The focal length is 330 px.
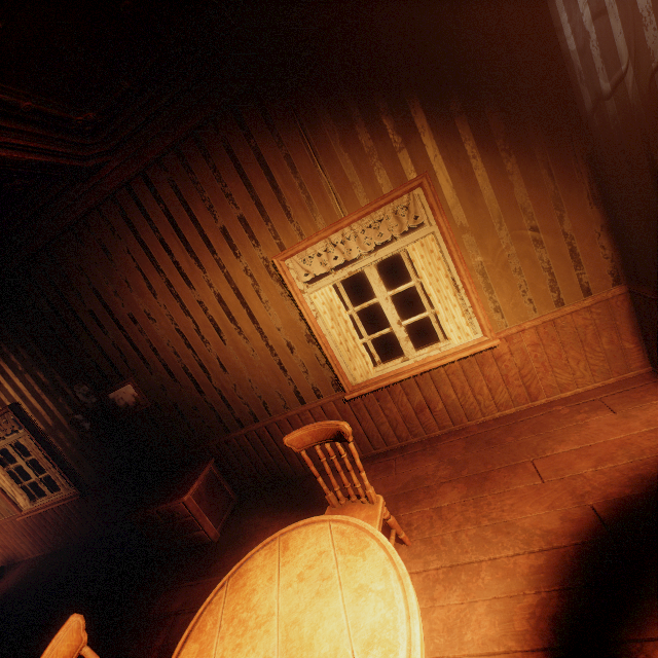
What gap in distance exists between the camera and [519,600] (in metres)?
1.94

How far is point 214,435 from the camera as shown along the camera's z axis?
416cm

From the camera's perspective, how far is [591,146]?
8.21ft

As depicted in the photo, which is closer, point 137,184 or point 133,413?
point 137,184

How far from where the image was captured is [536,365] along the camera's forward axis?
3119 millimetres

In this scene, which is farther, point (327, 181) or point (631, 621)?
point (327, 181)

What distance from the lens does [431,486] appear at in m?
2.99

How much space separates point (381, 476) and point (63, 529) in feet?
18.1

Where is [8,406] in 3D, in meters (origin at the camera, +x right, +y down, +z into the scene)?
(-4.41, 1.07, 4.53)

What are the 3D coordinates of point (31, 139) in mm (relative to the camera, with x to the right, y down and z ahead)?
(-2131, -1358, 2355)

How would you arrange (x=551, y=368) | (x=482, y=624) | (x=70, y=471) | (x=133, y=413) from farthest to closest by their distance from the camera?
1. (x=70, y=471)
2. (x=133, y=413)
3. (x=551, y=368)
4. (x=482, y=624)

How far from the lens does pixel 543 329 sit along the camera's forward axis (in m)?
3.00

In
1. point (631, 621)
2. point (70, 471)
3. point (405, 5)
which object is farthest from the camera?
point (70, 471)

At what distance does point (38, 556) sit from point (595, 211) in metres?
9.22

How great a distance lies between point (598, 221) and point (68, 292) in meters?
5.37

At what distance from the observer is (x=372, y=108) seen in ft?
8.82

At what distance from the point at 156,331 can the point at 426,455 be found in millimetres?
3264

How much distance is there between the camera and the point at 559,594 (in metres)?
1.87

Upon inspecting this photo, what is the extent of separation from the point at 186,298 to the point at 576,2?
12.6ft

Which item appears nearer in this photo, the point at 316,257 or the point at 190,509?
the point at 316,257

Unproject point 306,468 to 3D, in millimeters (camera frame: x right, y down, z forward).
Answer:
(-271, 1705, 4027)

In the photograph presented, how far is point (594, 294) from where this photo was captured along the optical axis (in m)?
2.87

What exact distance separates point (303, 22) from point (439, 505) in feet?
13.2
